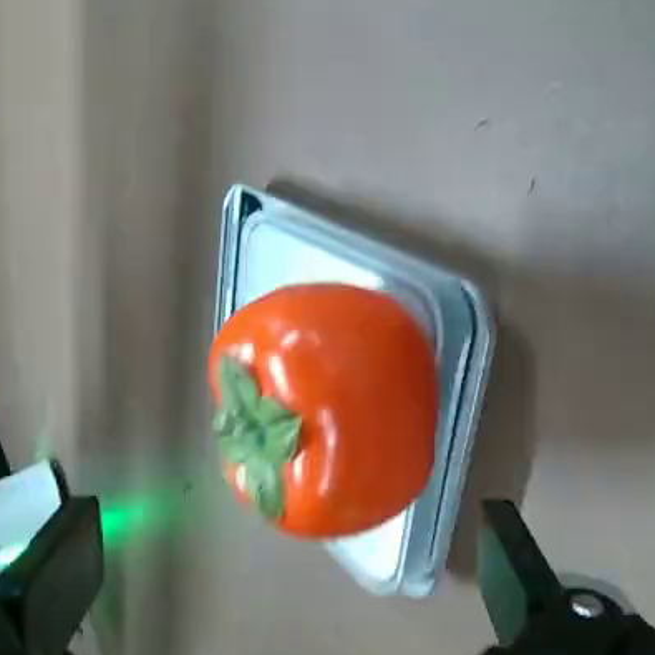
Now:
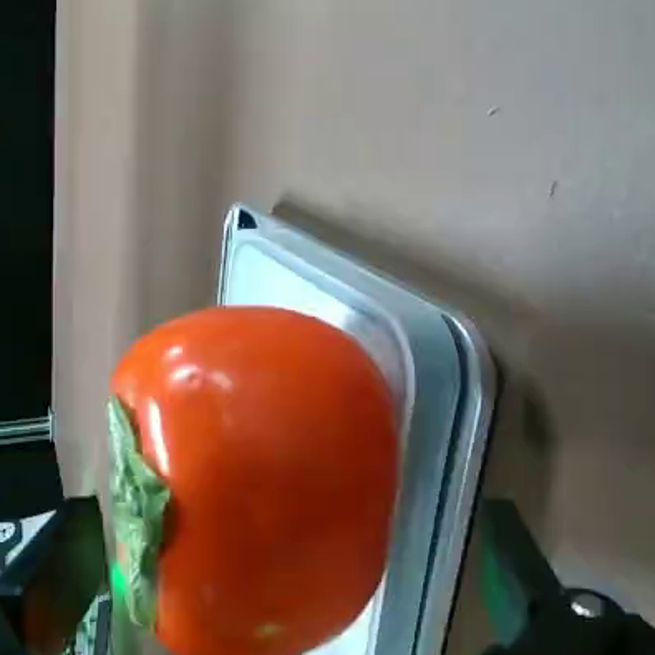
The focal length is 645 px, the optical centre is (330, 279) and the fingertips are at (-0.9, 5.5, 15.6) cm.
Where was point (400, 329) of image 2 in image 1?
[430, 293]
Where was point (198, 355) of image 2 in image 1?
[297, 322]
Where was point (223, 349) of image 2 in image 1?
[313, 315]
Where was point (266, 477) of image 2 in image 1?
[357, 404]
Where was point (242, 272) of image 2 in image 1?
[261, 248]
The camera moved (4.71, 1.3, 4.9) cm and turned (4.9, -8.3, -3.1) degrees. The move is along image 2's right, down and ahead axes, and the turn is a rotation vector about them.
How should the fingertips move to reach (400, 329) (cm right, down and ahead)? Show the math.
Match in image 1: (430, 293)
Lens distortion: small
With the camera's turn undone = (430, 293) rotated by (-4.9, 8.3, 3.1) degrees = (527, 358)
Disparity in x = 527 - 400 = 127 px
Pixels from centre = 527 - 330 = 197 px
Depth = (focal length · move right - pixels from centre · move ahead) / disparity = (645 · 4.71 - 197 · 4.9) / 127 = (3037.95 - 965.3) / 127 = 2072.65 / 127 = 16.3 cm
Right of the camera = (x - centre x) · depth / focal length = (400 - 330) · 16.3 / 645 = 1.8 cm
Down from the camera = (y - centre y) · depth / focal length = (329 - 279) · 16.3 / 645 = 1.3 cm
From the fingertips = (right, down, depth) - fingertips = (1.8, 1.3, 16.3) - (-0.9, 5.5, 15.6) = (2.7, -4.2, 0.7) cm
Would closing now pinch that exact spot? no
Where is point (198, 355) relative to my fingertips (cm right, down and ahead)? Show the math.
Match in image 1: (297, 322)
Lens distortion: small
With the camera's turn undone = (297, 322) rotated by (-4.9, 8.3, 3.1) degrees = (387, 379)
Disparity in x = 387 - 198 = 189 px
Pixels from centre = 387 - 330 = 57 px
Depth = (focal length · move right - pixels from centre · move ahead) / disparity = (645 · 4.71 - 57 · 4.9) / 189 = (3037.95 - 279.3) / 189 = 2758.65 / 189 = 14.6 cm
Right of the camera = (x - centre x) · depth / focal length = (198 - 330) · 14.6 / 645 = -3.0 cm
Down from the camera = (y - centre y) · depth / focal length = (355 - 279) · 14.6 / 645 = 1.7 cm
From the fingertips = (right, down, depth) - fingertips = (-3.0, 1.7, 14.6) - (-0.9, 5.5, 15.6) = (-2.1, -3.8, -1.0) cm
Would closing now pinch that exact spot? no
